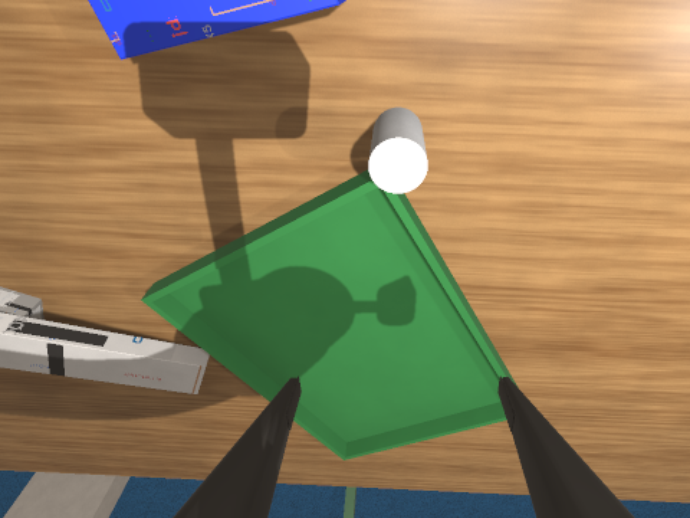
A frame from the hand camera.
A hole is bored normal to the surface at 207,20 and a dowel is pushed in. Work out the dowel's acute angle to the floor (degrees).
About 90 degrees
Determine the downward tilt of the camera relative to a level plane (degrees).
About 52 degrees
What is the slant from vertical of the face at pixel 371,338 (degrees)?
About 90 degrees
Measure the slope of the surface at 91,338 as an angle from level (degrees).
About 90 degrees
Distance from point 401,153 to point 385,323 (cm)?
About 18.6 centimetres
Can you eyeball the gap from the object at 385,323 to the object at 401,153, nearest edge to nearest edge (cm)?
About 0.4 centimetres
